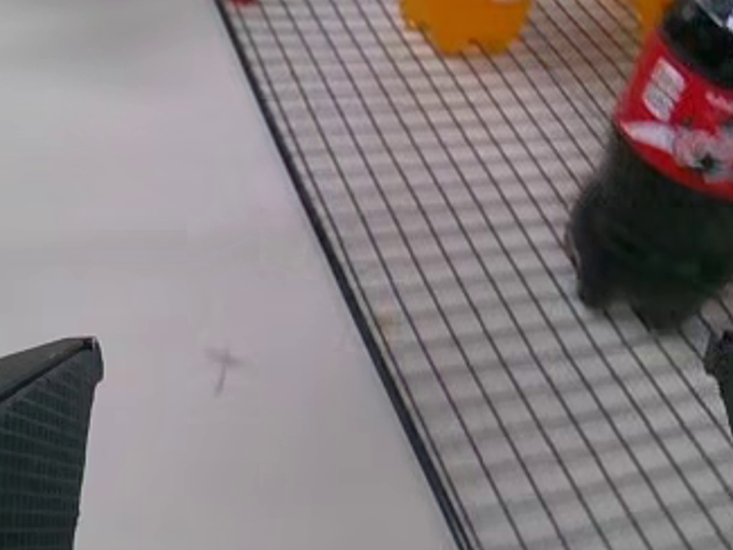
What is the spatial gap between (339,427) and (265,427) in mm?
23

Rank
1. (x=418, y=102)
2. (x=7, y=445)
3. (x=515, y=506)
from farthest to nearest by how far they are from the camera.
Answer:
(x=418, y=102) → (x=515, y=506) → (x=7, y=445)

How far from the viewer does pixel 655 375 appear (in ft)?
1.014

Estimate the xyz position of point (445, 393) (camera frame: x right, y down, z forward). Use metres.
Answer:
(0.025, 0.038, 0.284)

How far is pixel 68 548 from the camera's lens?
87 mm

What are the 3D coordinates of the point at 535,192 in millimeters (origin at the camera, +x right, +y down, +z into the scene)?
(69, -33, 366)

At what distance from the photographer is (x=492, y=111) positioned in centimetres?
40.2

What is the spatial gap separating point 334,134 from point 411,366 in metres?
0.121

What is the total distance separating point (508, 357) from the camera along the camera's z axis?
30.2 centimetres

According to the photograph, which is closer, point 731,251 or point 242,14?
point 731,251

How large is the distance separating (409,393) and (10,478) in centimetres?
21.4

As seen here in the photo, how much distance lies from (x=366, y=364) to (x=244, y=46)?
0.599 feet

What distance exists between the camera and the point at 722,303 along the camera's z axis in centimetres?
34.1

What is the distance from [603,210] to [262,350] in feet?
0.392

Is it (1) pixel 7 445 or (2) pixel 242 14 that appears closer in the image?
(1) pixel 7 445

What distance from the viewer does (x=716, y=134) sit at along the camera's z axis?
0.260 metres

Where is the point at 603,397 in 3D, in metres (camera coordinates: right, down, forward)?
(0.079, 0.041, 0.297)

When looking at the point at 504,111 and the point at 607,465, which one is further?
the point at 504,111

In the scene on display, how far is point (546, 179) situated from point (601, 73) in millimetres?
97

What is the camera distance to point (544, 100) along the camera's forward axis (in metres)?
0.415

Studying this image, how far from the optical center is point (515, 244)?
34.3 cm

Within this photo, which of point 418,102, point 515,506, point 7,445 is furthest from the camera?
point 418,102

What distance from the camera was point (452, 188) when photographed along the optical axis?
1.177 ft
